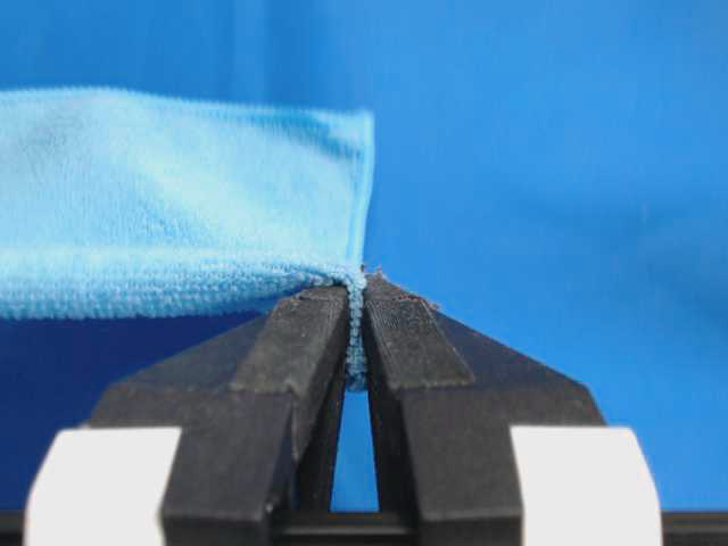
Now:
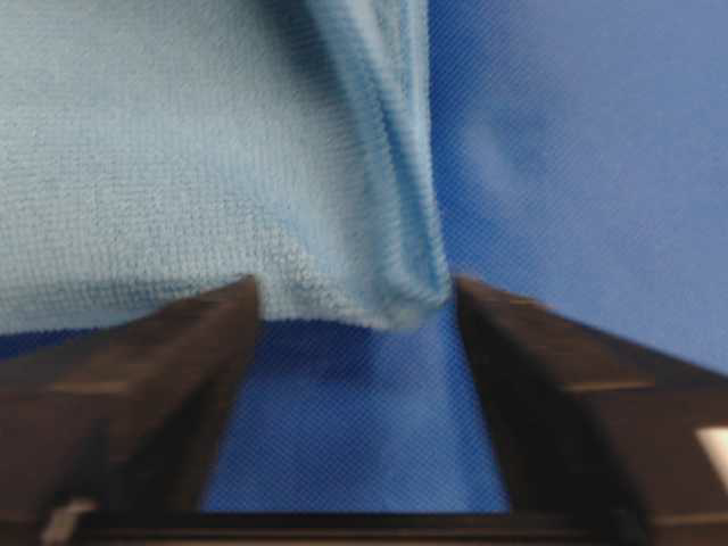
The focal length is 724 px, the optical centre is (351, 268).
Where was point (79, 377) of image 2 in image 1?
on the gripper
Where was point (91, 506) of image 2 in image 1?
on the gripper
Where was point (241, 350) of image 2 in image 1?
on the gripper
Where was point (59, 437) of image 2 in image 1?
on the gripper
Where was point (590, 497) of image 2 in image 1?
on the gripper
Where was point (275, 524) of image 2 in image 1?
on the gripper
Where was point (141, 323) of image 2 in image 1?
on the gripper
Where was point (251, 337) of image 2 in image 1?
on the gripper
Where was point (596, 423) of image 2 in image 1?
on the gripper
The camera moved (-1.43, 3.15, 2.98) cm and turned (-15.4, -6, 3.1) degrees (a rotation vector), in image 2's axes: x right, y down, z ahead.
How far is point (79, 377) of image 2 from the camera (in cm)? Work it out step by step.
Same point in image 1: it moves with the camera, so can't triangulate
Depth by eye ≈ 9.8 cm
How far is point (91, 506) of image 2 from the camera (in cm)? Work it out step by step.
Same point in image 1: it moves with the camera, so can't triangulate
Depth by eye ≈ 8.7 cm
